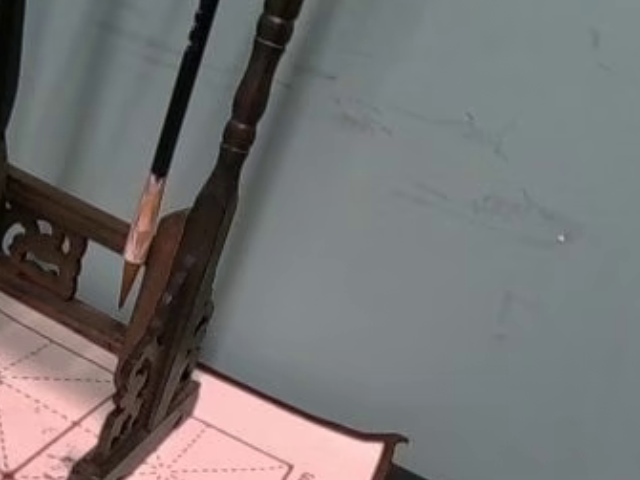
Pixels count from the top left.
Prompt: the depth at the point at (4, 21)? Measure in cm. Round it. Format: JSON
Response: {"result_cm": 29}

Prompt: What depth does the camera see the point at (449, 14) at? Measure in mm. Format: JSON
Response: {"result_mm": 375}

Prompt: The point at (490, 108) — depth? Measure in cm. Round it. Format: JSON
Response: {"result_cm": 38}

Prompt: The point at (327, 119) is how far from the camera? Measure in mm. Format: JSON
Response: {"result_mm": 399}

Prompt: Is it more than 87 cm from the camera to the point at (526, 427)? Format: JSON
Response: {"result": false}

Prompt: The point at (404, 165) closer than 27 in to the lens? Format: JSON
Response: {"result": true}

